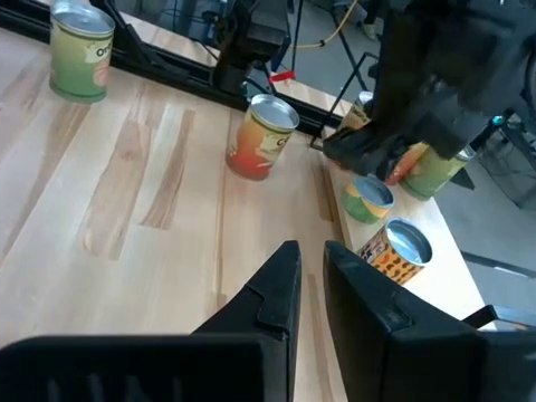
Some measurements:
Q1. Give me the depth of the can at (82, 26). Measure in mm. Just the number.
A1. 416

Q2. Give me the depth of the blue-grey lid at (410, 243). Measure in mm. Just the number.
A2. 401

Q3. 30 millimeters wide hole, the blue-grey lid at (410, 243) pass or not
Write 1 for yes and 0 for no.
A3. 0

